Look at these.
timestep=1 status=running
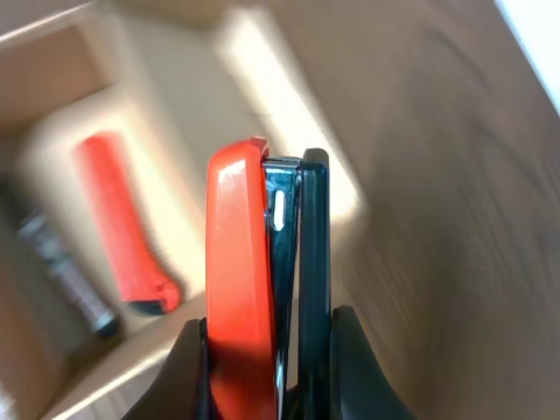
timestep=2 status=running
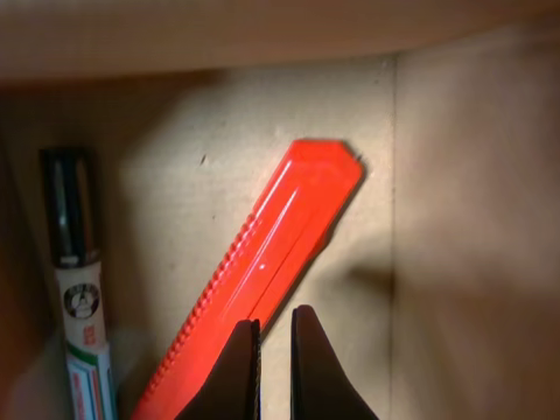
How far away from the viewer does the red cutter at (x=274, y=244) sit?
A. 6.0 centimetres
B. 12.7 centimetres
B.
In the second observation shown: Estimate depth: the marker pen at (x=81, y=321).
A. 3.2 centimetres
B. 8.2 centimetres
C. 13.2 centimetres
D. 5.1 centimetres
C.
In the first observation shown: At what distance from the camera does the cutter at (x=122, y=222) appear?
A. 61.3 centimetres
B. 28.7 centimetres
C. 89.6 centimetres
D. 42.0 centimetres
B.
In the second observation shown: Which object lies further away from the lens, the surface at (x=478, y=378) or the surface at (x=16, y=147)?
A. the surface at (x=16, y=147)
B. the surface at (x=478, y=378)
A.
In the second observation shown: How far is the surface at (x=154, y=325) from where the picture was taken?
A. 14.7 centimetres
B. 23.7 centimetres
A.
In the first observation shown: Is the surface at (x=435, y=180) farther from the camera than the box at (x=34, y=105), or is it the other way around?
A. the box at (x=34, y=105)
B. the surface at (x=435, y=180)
B.
